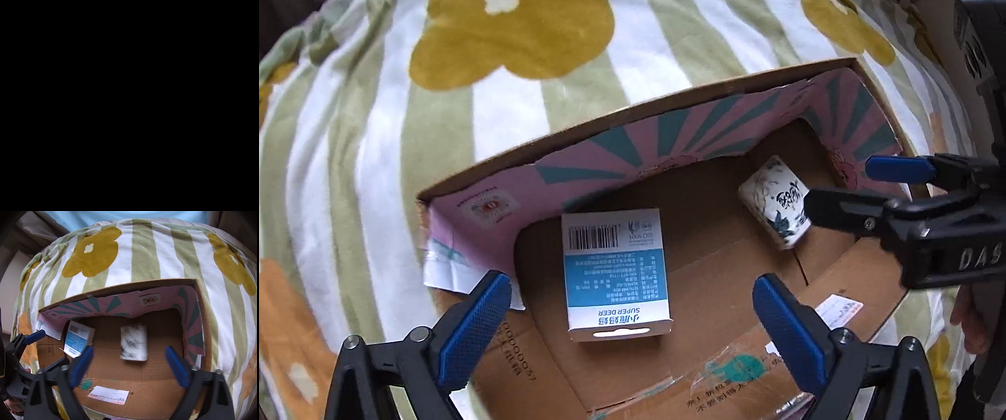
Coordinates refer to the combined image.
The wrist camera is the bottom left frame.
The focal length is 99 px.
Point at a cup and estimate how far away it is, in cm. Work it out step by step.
Pixel: (134, 343)
Edge pixels: (134, 360), (134, 323)
Apparent span = 360 − 323 = 37 px
True span ≈ 6.7 cm
Depth = focal length × true span ÷ apparent span = 99 × 6.7 ÷ 37 = 17.9 cm
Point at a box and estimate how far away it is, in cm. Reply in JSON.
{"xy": [160, 392], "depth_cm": 11.8}
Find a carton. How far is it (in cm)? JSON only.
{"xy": [78, 339], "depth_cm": 20.0}
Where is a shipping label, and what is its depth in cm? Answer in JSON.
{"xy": [108, 394], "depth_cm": 12.5}
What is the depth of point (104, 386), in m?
0.150
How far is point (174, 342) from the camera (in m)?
0.171
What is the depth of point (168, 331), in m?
0.177
